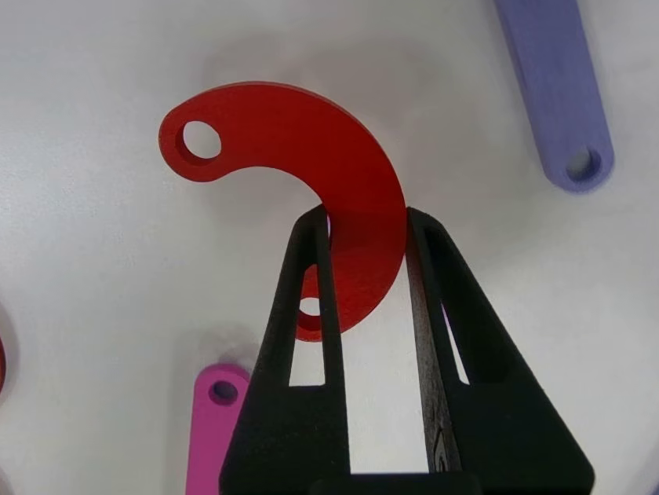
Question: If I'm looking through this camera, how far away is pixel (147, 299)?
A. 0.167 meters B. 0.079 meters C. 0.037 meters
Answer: A

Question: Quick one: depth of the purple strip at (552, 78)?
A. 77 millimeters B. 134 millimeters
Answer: B

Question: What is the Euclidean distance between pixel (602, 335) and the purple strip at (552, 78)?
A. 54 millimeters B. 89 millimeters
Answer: B

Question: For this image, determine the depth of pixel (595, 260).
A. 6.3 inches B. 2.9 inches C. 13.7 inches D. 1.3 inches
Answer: A

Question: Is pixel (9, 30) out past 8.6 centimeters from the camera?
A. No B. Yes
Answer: B

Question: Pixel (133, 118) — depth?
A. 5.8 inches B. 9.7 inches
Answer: A

